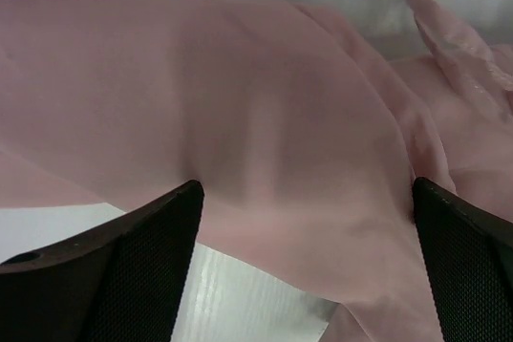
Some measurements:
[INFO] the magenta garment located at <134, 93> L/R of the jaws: left
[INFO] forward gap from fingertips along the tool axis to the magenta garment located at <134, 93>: 28 mm
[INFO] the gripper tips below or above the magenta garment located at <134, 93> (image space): below
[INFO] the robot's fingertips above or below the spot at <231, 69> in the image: below
